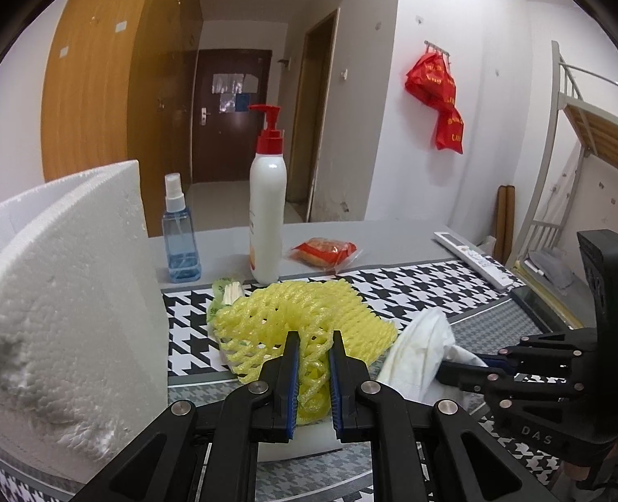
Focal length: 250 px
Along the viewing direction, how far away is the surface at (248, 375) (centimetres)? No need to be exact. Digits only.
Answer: 11
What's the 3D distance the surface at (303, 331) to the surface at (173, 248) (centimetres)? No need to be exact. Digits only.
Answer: 22
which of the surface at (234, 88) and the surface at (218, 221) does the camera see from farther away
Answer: surface at (234, 88)
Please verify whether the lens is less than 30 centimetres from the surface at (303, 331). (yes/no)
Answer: yes
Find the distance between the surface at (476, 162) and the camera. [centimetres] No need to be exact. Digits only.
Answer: 146
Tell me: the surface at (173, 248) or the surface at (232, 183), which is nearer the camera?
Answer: surface at (173, 248)
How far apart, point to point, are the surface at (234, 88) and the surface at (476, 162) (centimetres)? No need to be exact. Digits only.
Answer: 313
